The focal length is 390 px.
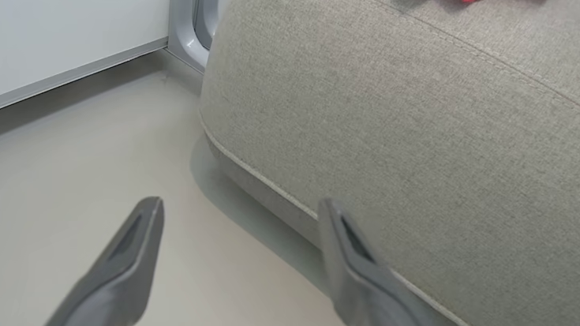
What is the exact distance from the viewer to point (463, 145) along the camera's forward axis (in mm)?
322

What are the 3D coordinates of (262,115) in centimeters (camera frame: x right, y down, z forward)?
(-2.9, -5.0, 40.8)

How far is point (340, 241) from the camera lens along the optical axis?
9.5 centimetres

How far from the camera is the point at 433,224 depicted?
1.176ft

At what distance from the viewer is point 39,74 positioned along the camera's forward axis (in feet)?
1.65

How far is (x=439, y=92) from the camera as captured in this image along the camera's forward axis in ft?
1.06

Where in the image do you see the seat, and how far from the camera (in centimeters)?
(473, 139), 31.8 centimeters

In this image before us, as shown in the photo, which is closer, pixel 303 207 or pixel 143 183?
pixel 303 207

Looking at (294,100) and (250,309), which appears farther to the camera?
(250,309)

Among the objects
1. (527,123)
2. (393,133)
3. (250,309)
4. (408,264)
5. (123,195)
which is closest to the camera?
(527,123)

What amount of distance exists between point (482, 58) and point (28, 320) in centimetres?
48.7

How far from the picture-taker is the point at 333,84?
0.35 meters

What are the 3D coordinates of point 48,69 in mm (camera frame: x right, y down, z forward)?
(-344, -137, 512)

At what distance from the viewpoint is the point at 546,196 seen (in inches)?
12.16

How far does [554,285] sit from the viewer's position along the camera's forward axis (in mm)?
329

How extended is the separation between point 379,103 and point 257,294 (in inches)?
10.80

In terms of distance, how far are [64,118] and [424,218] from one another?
0.54 m

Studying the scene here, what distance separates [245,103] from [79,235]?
267mm
